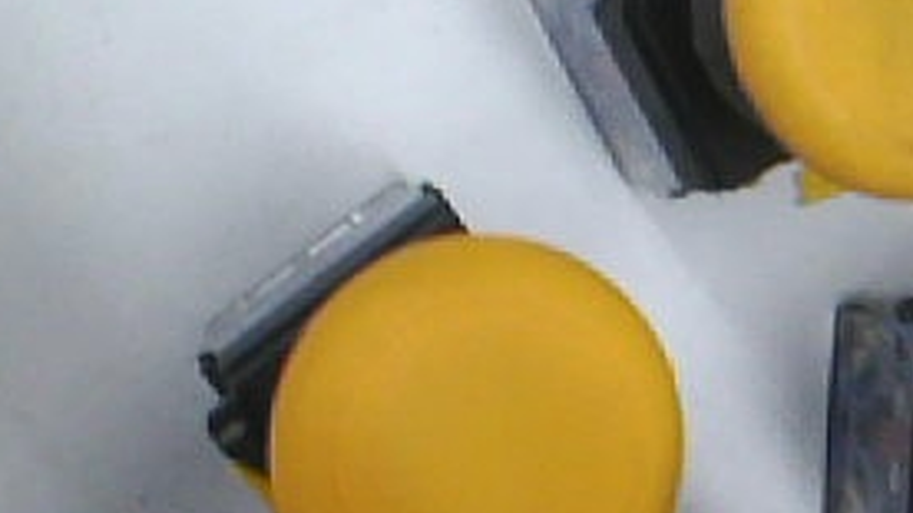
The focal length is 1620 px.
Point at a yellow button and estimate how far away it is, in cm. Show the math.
Position in the image: (478, 445)
Opposite edges: (272, 445), (679, 445)
Size in pixels = 679 − 272 = 407 px
True size ≈ 3.8 cm
Distance from the camera = focal length × true size / size in pixels = 1620 × 3.8 / 407 = 15.1 cm
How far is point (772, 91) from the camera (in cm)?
14.9
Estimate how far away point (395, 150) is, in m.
0.217
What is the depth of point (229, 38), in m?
0.211
